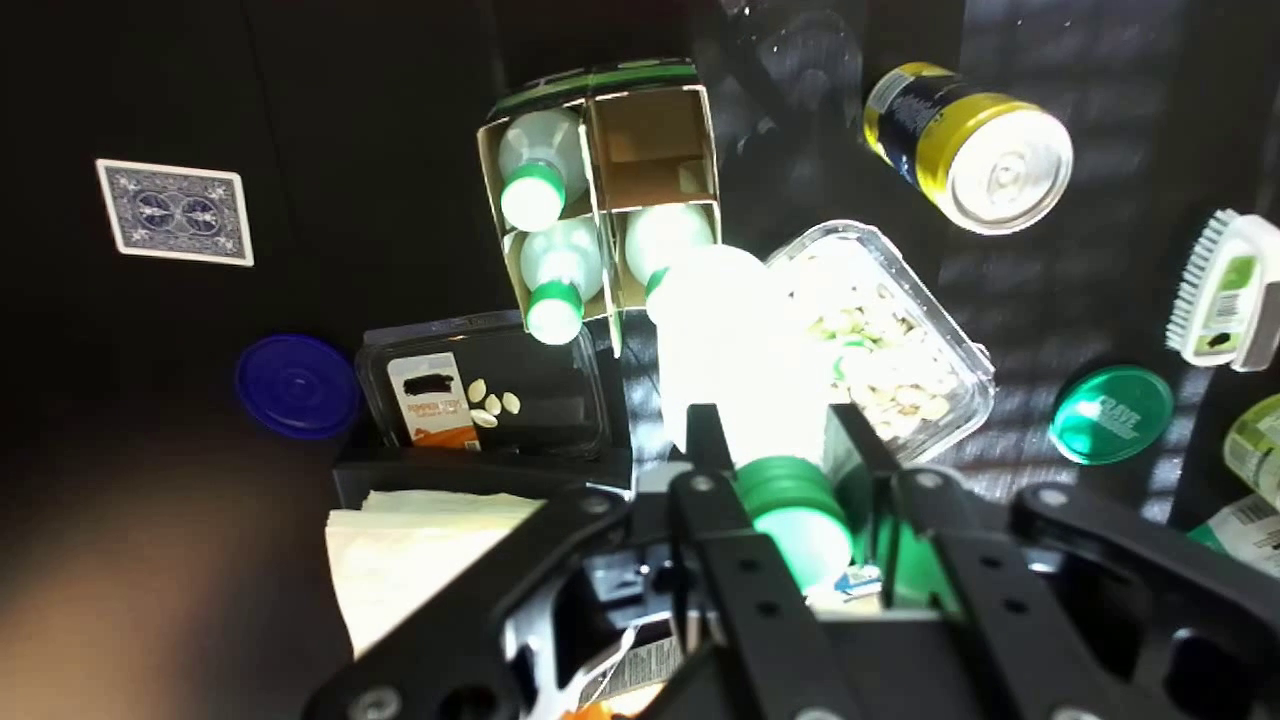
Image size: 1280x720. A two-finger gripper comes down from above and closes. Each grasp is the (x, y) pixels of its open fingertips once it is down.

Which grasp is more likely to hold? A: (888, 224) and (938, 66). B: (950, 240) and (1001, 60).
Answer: B

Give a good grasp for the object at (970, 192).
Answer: [[924, 224], [1038, 80]]

